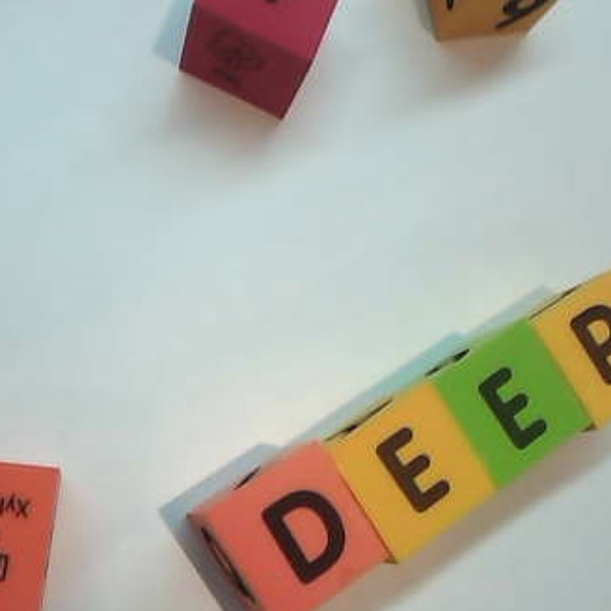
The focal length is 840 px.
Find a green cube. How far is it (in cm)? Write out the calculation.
Location: (509, 395)
Edges: (475, 341), (545, 455)
Span in the image = sqrt((545 - 475)**2 + (455 - 341)**2) = 134 px
Actual span ~ 5.3 cm
Distance = focal length * actual span / span in the image = 840 * 5.3 / 134 = 33.2 cm
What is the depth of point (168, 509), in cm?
34.3
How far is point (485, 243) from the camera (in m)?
0.395
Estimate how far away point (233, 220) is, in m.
0.366
